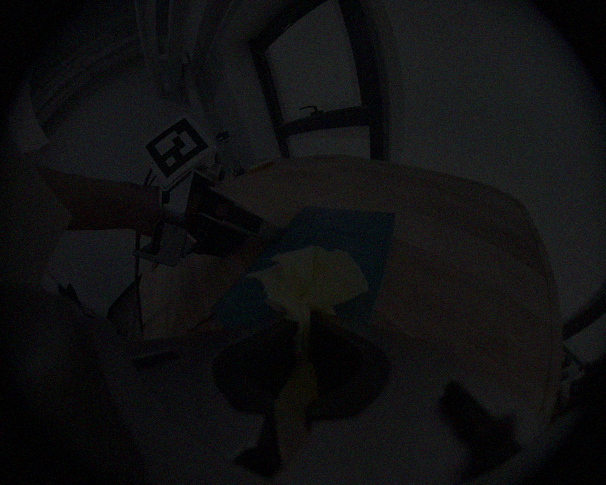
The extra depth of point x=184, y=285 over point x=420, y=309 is 0.09 metres.
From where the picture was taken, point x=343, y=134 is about 0.76 metres away.
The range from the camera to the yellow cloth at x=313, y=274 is 0.11 metres.
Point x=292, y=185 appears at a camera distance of 0.37 metres.
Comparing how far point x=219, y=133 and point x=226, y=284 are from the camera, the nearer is point x=226, y=284.
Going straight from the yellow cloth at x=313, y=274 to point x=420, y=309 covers 0.10 metres.
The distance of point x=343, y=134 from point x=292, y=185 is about 0.70 metres.
